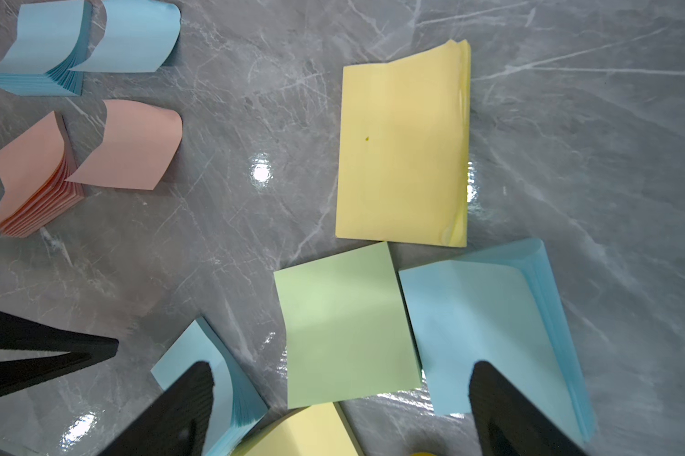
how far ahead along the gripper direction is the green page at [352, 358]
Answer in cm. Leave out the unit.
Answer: 5.8
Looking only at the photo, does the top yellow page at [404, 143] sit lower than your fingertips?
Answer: Nope
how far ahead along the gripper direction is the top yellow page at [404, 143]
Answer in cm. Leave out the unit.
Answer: 11.1
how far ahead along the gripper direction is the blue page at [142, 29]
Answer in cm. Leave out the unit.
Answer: 21.9
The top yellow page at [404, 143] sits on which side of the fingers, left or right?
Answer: right
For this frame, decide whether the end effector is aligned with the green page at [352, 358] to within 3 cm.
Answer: Nope
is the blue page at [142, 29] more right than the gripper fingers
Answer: Nope
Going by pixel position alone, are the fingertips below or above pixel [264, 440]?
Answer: Above
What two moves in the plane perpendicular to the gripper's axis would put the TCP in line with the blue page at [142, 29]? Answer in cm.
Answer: 16.5 to the left / 9.4 up
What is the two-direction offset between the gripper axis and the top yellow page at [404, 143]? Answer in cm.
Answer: 3.5 to the right / 3.7 up
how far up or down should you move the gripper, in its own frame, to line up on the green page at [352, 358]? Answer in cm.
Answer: 6.5 down
